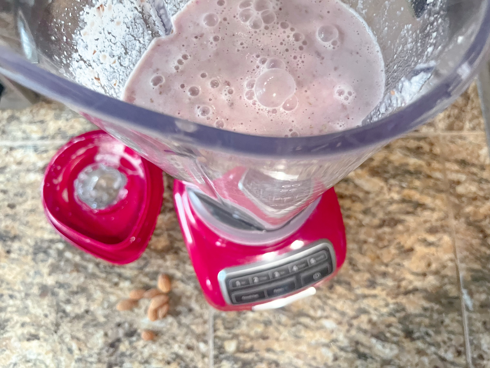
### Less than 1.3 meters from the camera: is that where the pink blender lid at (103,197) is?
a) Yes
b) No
a)

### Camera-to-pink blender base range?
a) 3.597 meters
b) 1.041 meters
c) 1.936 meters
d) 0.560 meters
d)

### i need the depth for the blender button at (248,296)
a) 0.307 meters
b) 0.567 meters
b)

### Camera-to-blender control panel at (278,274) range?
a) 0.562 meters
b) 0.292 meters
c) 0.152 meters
a)

